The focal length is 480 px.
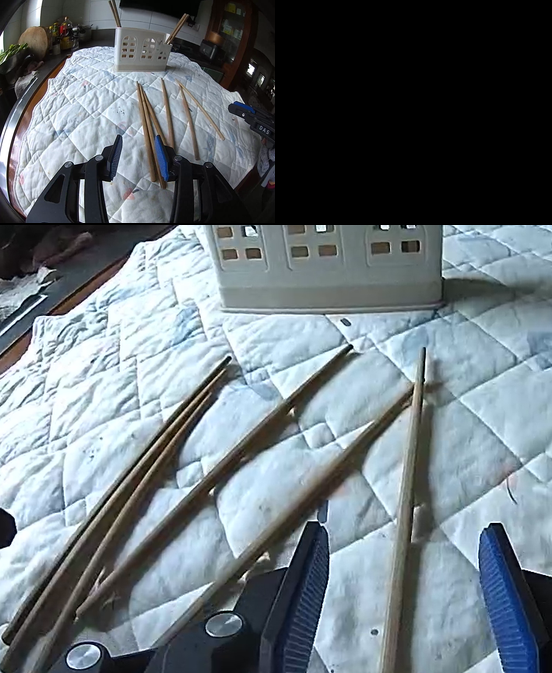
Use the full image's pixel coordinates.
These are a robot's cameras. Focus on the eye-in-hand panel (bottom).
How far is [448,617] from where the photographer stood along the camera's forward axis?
0.18m

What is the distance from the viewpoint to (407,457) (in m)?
0.24

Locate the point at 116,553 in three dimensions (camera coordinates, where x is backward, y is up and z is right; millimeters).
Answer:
(-244, -55, -88)

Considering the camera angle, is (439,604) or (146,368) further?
(146,368)

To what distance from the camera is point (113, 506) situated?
265 mm

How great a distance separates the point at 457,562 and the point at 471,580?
1.2cm

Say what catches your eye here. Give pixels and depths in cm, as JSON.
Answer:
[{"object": "single chopstick", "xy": [401, 547], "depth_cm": 20.7}]

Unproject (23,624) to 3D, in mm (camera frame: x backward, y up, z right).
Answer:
(-216, -91, -138)

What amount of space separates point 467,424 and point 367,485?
2.78 inches

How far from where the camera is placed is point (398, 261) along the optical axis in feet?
1.10

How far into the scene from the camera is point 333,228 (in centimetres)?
32.8

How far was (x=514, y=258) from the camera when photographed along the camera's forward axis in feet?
1.30

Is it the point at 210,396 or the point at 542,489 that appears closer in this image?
the point at 542,489

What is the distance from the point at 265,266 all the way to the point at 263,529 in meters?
0.23

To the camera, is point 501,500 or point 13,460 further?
point 13,460

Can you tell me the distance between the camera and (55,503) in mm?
287

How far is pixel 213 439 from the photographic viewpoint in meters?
0.29

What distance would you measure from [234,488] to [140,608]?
8.3cm
